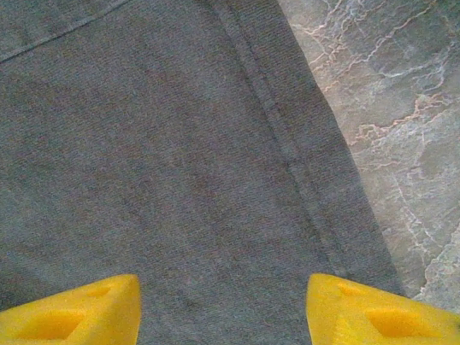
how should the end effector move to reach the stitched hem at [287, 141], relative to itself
1.0 inches to the right, 1.0 inches up and 1.9 inches forward in the gripper frame.
